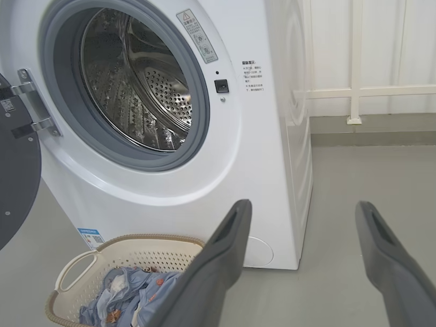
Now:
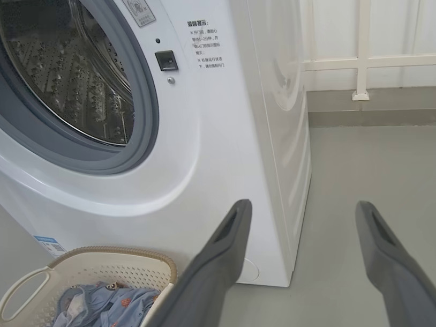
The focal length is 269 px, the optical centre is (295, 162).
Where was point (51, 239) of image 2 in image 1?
[93, 231]
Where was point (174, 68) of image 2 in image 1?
[226, 91]
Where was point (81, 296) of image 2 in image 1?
[123, 275]
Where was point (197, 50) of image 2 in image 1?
[246, 79]
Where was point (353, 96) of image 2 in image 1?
[348, 121]
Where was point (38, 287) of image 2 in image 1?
[87, 266]
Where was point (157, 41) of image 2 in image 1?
[217, 72]
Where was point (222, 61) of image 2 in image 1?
[262, 86]
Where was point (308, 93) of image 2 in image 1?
[310, 117]
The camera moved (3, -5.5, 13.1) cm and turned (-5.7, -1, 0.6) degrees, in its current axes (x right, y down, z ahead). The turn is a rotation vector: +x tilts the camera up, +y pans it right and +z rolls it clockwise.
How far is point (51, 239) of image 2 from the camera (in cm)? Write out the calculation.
In image 1: (93, 231)
Lens distortion: too large to triangulate
Depth by eye ≈ 56.7 cm
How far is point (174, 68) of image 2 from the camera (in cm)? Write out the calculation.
In image 1: (226, 91)
Lens distortion: small
With the camera's turn undone = (226, 91) rotated by (5.7, 1, -0.6) degrees = (228, 63)
Parallax in x = 228 - 174 = 54 px
Pixels from centre = 228 - 295 = -67 px
Depth = (focal length * move right - pixels from centre * move ahead) / parallax = (269 * 3 - (-67) * 13.1) / 54 = (807 - (-877.7)) / 54 = 1684.7 / 54 = 31.2 cm
